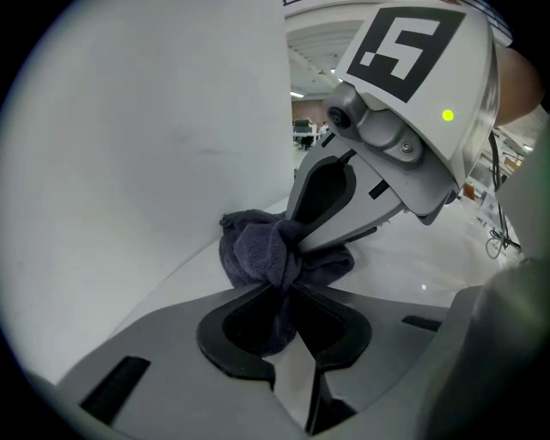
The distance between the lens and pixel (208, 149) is 0.11 m.
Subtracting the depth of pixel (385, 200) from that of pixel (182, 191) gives 0.05 m.
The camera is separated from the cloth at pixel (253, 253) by 0.11 m.
